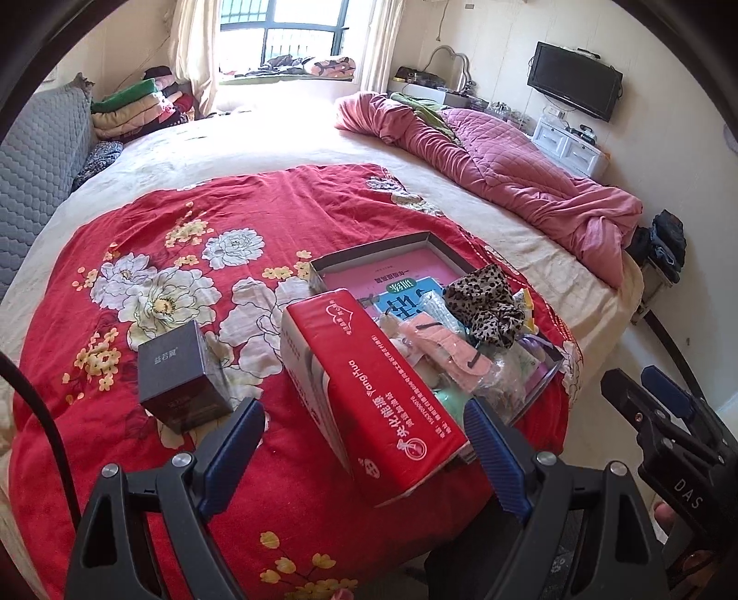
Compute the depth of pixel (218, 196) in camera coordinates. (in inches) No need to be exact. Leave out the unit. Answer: 20
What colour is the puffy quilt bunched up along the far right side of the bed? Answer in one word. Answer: Pink
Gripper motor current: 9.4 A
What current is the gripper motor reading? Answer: 9.4 A
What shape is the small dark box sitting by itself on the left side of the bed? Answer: It is shaped like a cube.
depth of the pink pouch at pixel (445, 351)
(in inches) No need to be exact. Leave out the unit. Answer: 10
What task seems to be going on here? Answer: Sorting or tidying items on a bed
